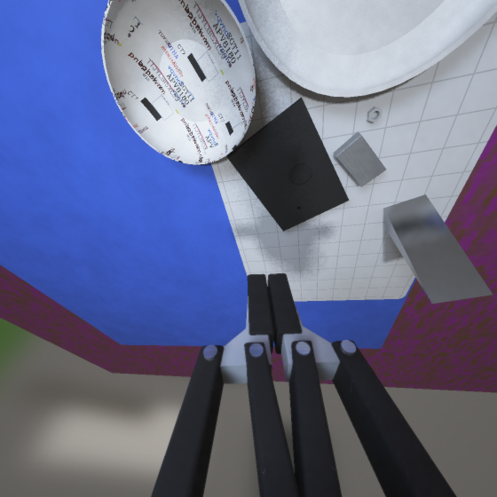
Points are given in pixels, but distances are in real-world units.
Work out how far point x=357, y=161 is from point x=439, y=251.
15.2 centimeters
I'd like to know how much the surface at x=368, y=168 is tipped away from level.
0 deg
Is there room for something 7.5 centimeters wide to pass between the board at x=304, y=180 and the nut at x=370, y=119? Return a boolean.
False
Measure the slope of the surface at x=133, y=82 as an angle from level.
38 deg
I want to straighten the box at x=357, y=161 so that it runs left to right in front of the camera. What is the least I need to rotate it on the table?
41 deg
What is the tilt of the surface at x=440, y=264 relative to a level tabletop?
72 deg
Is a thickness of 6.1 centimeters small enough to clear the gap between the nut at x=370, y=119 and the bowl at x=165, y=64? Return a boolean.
True
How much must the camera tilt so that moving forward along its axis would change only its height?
44 deg
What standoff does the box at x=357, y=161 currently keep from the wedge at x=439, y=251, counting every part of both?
6.4 centimeters
